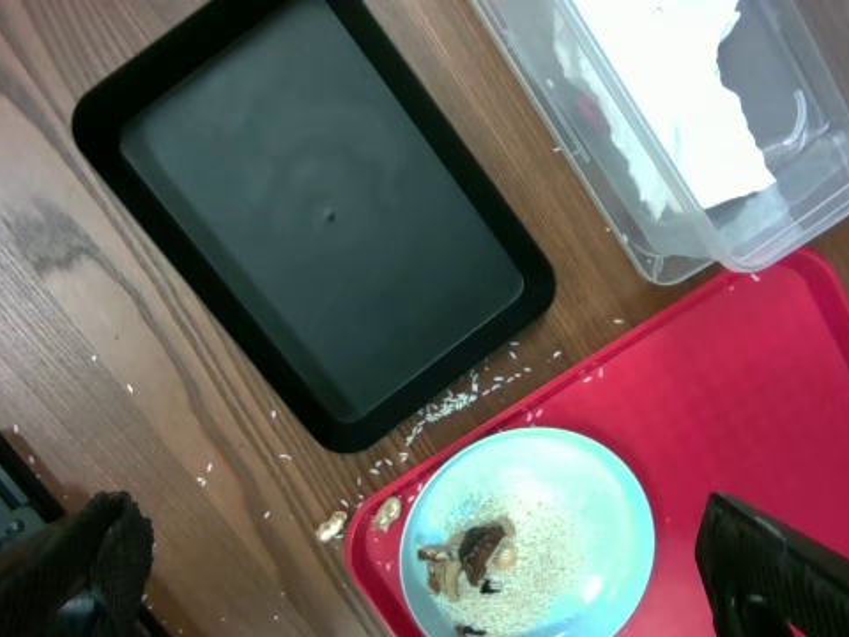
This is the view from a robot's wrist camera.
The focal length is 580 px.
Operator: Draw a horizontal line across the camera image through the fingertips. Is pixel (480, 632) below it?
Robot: yes
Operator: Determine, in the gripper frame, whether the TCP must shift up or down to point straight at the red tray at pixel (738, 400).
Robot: down
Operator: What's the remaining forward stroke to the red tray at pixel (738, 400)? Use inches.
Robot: 11.5in
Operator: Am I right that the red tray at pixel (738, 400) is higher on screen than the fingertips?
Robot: yes
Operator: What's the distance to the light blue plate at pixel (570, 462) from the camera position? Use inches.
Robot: 16.6in
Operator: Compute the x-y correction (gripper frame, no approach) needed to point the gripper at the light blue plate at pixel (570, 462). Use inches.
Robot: right: 4.2in and down: 8.1in
